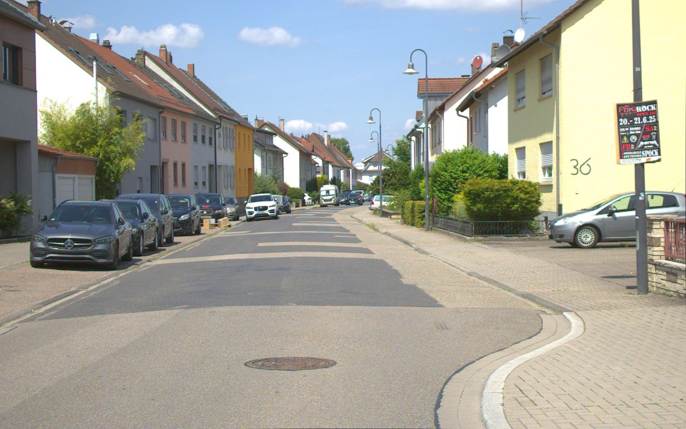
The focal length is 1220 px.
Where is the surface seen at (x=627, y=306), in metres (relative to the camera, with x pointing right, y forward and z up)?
(3.78, 16.17, -1.27)

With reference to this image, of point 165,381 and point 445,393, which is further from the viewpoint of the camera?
point 165,381

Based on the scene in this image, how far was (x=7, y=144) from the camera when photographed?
138 feet

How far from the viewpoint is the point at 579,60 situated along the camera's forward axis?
3760 cm

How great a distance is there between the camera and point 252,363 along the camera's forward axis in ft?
36.5

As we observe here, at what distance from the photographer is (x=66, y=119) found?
58578 mm

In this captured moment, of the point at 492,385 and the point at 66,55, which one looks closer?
the point at 492,385

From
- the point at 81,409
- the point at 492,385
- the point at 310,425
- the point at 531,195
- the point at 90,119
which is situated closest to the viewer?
the point at 310,425

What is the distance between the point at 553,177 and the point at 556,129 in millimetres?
1925

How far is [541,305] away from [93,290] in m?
8.44

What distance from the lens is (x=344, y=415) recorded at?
337 inches

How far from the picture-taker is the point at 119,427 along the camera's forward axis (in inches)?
326

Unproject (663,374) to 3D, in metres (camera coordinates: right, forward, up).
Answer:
(2.68, 10.16, -1.35)

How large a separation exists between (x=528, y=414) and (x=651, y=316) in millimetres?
6850

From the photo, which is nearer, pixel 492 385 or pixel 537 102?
pixel 492 385

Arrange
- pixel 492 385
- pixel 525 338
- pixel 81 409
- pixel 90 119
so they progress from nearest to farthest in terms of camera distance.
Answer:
pixel 81 409 → pixel 492 385 → pixel 525 338 → pixel 90 119

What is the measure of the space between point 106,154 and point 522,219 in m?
24.5

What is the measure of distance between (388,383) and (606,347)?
3.01 m

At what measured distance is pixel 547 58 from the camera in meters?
41.7

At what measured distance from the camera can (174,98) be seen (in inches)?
2830

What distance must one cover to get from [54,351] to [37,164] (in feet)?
114

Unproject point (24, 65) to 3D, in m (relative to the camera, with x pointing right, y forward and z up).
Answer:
(-11.73, 45.35, 5.32)

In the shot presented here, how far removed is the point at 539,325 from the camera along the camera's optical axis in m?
14.3
